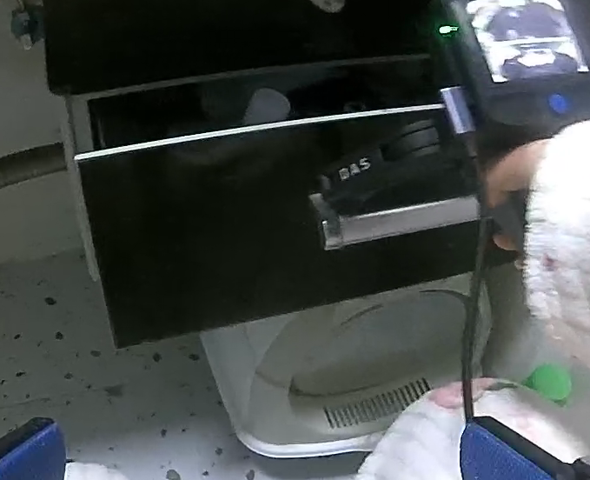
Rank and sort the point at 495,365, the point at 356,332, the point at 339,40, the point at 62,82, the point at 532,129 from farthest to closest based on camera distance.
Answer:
the point at 495,365 → the point at 356,332 → the point at 339,40 → the point at 62,82 → the point at 532,129

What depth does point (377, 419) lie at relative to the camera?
31.04 inches

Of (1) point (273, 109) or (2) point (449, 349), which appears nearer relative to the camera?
(1) point (273, 109)

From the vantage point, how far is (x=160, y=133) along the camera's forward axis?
0.461 m

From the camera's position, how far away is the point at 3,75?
83.7 centimetres

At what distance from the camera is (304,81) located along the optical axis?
479mm

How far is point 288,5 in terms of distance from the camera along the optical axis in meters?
0.503

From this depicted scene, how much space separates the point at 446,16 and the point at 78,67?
256 mm

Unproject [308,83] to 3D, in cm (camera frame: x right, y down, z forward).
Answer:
(1.1, -11.8, 48.1)

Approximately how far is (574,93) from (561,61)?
1.8cm

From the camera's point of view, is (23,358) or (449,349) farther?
(23,358)

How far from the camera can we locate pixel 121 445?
0.871 m

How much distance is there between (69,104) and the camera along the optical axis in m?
0.426

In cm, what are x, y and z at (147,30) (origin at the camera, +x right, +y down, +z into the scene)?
(-11.1, -16.1, 46.8)

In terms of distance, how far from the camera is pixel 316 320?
663 millimetres

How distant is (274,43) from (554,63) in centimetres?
22.3

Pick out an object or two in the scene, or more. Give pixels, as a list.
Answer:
- drawer (267, 223)

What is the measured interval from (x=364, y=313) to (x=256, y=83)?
30.1cm
